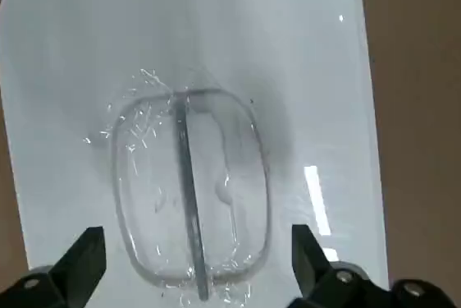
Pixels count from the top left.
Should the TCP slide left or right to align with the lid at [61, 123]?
Left.
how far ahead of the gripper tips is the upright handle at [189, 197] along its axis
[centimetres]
4.1 centimetres.
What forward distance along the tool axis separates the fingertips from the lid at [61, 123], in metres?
0.046 metres.
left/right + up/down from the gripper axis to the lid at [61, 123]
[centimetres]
Left: 8.9 centimetres / up: 4.5 centimetres.
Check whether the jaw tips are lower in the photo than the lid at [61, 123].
Yes.
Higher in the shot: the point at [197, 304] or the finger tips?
The finger tips.
